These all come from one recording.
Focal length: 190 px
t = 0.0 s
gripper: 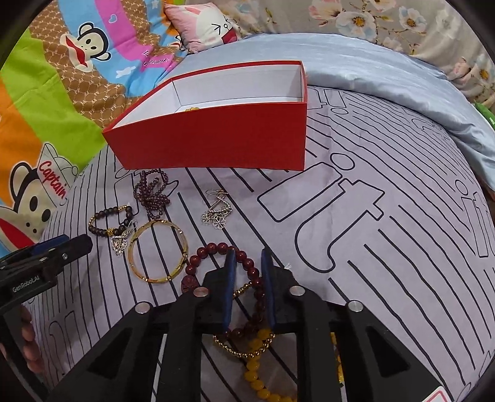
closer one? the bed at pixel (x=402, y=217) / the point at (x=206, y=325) the point at (x=206, y=325)
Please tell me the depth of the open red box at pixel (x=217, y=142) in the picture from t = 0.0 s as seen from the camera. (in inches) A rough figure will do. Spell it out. six inches
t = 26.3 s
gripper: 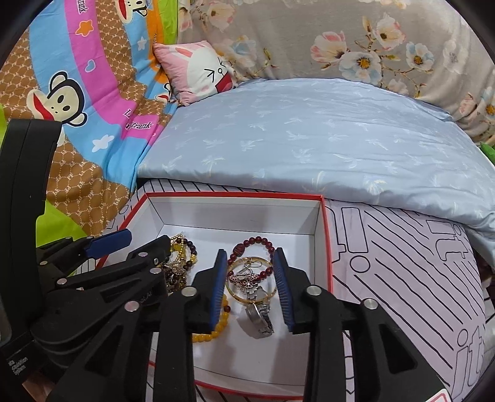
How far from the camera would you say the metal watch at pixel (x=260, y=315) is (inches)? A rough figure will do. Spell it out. six inches
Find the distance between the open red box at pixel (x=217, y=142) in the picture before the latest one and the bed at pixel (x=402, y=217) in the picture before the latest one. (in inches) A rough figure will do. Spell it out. seven inches
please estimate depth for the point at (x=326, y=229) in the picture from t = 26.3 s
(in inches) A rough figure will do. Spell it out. six inches
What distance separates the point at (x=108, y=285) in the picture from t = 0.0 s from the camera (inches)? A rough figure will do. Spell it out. five inches
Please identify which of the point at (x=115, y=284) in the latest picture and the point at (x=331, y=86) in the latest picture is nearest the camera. the point at (x=115, y=284) in the latest picture
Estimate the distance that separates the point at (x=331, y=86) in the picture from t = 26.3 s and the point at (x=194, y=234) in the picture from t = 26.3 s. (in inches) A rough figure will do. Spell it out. thirty-two inches
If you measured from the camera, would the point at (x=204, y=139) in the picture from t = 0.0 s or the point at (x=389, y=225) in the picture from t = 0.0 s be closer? the point at (x=389, y=225) in the picture from t = 0.0 s
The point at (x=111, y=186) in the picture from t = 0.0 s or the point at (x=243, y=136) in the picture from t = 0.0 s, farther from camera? the point at (x=111, y=186) in the picture from t = 0.0 s
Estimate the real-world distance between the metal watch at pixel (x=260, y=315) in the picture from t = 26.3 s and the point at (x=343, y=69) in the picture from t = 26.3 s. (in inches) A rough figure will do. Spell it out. forty inches
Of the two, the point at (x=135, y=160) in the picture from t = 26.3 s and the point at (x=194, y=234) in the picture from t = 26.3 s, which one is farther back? the point at (x=135, y=160) in the picture from t = 26.3 s
